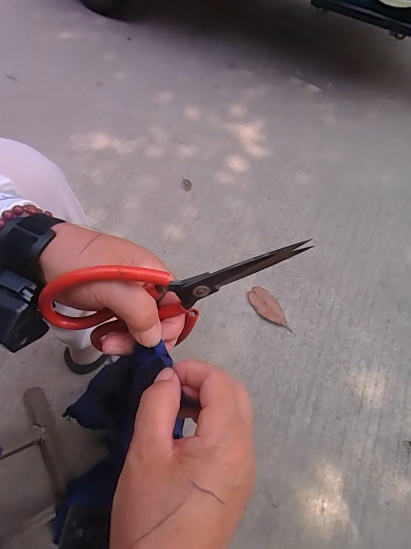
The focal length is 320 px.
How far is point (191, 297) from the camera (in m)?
0.23
